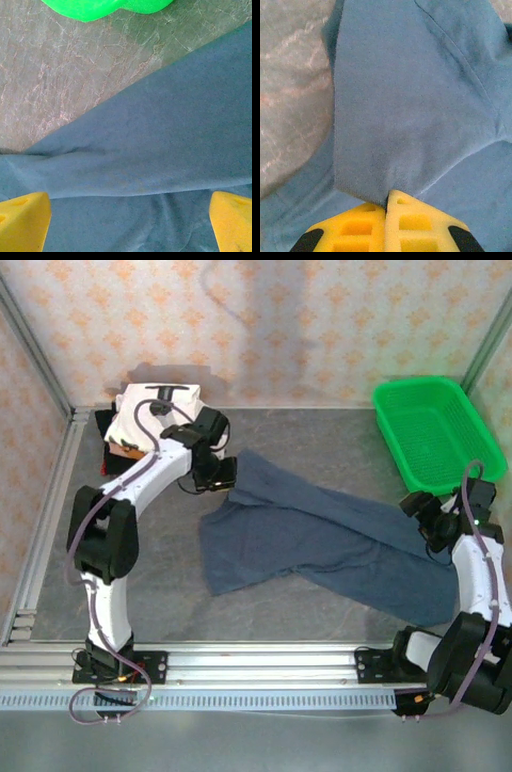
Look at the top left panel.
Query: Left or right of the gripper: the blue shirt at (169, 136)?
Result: right
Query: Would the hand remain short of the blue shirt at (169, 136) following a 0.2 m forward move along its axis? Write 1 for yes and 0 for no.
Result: 0
